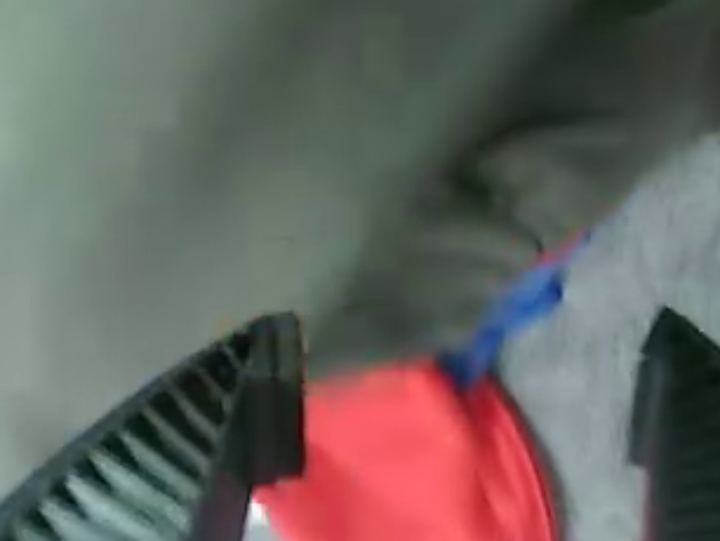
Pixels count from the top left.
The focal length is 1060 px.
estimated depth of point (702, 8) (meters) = 0.158
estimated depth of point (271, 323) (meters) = 0.131
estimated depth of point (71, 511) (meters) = 0.097
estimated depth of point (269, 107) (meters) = 0.144
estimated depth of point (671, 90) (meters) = 0.165
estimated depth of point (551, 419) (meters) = 0.247
